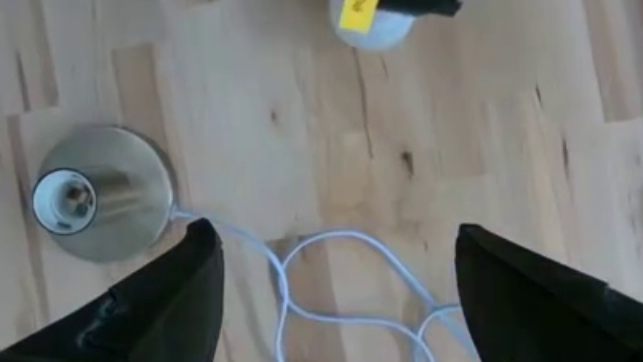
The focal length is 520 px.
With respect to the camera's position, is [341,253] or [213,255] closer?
[213,255]

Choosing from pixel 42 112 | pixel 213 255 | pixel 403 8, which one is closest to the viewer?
pixel 213 255

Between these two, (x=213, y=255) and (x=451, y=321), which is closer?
(x=213, y=255)

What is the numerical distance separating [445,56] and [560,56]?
8.6 centimetres

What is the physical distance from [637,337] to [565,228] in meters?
0.36

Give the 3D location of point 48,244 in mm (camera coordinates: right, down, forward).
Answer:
(-205, 47, 379)

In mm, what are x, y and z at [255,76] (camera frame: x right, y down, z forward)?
(-50, -78, 381)

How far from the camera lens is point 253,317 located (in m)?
0.39

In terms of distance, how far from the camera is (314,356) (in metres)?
0.39

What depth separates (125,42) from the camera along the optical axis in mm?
375

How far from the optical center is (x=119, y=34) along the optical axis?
37.5 cm

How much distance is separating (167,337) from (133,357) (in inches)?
0.41

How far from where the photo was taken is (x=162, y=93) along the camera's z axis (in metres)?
0.38

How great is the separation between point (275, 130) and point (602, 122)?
243 mm

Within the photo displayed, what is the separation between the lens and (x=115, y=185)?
14.01 inches

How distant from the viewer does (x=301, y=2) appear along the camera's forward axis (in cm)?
38.0

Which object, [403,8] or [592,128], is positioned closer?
[403,8]

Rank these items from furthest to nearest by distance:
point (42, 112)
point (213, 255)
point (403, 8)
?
point (42, 112) > point (403, 8) > point (213, 255)

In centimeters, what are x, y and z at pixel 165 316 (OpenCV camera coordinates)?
(-2.1, 1.8, 7.0)

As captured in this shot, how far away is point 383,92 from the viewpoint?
38.6 cm

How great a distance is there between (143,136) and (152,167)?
0.02 metres

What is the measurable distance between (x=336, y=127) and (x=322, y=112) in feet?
0.05

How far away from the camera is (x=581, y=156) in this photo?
1.297ft
